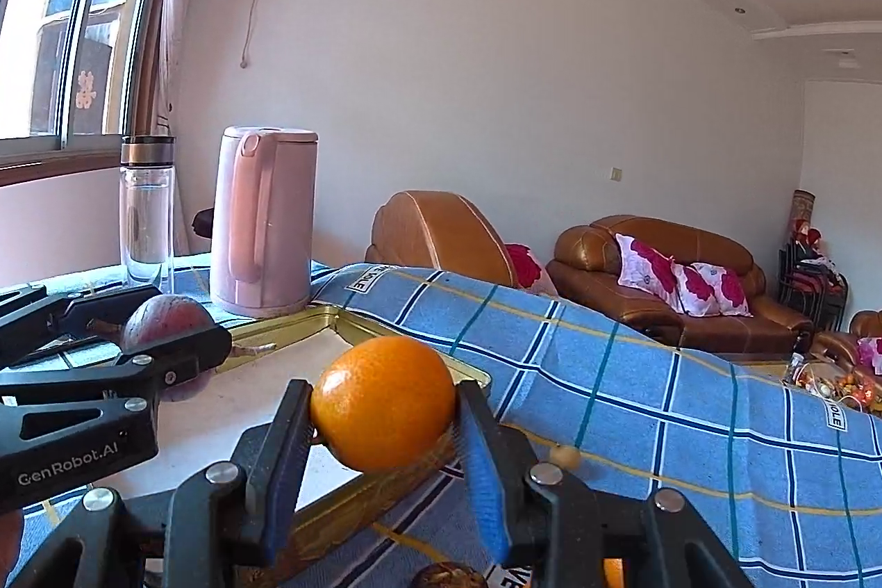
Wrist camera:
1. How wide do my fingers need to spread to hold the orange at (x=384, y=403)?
0.037 m.
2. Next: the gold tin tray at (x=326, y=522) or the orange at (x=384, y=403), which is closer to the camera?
The orange.
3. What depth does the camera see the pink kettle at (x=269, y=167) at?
0.442 m.
